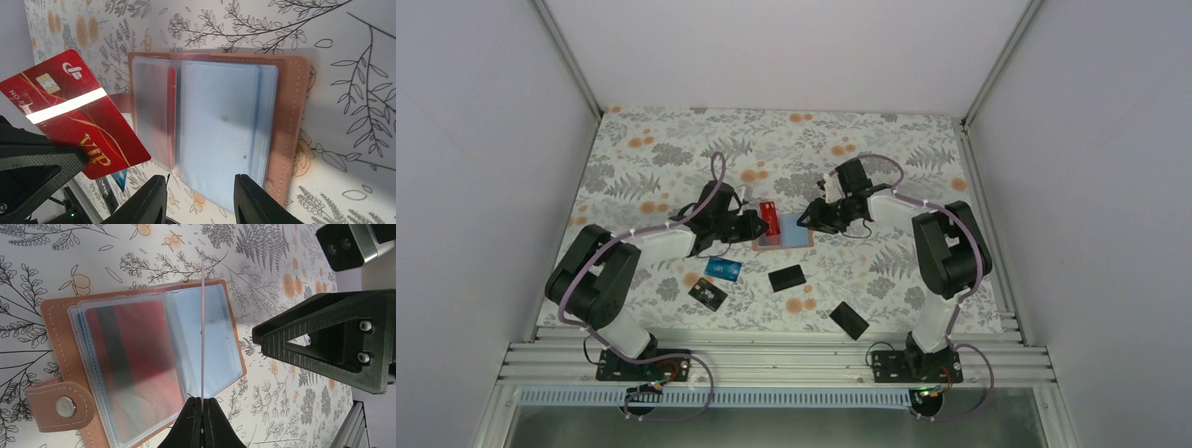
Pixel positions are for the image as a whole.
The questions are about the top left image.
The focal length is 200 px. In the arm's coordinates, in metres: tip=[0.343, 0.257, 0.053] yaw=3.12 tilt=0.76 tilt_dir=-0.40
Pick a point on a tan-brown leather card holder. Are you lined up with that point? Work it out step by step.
Tan-brown leather card holder: at (292, 121)
Going straight down, the gripper lands at: (240, 162)
Error right in the image ~ 0.026 m
Error up in the image ~ 0.028 m
Image right, in the arm's axes = (cos(yaw), sin(yaw)) = (cos(3.12), sin(3.12)) = (-1.000, 0.022)
Image up, in the arm's axes = (-sin(yaw), cos(yaw)) = (-0.022, -1.000)
Move = error right * image right + error up * image up = 0.026 * (-1.000, 0.022) + 0.028 * (-0.022, -1.000) = (-0.027, -0.027) m
Goal = tip + move = (0.343, 0.257) + (-0.027, -0.027) = (0.316, 0.230) m
Length of the move = sqrt((-0.027)**2 + (-0.027)**2) = 0.038 m
Lined up (within 0.02 m)? 0.038 >= 0.02, so no
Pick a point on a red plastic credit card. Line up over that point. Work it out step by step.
Red plastic credit card: at (70, 116)
Going straight down, the gripper lands at: (240, 162)
Error right in the image ~ -0.083 m
Error up in the image ~ 0.027 m
Image right, in the arm's axes = (cos(yaw), sin(yaw)) = (cos(3.12), sin(3.12)) = (-1.000, 0.022)
Image up, in the arm's axes = (-sin(yaw), cos(yaw)) = (-0.022, -1.000)
Move = error right * image right + error up * image up = -0.083 * (-1.000, 0.022) + 0.027 * (-0.022, -1.000) = (0.082, -0.029) m
Goal = tip + move = (0.343, 0.257) + (0.082, -0.029) = (0.425, 0.228) m
Length of the move = sqrt(0.082**2 + (-0.029)**2) = 0.087 m
Lined up before the move (within 0.02 m)? 0.087 >= 0.02, so no
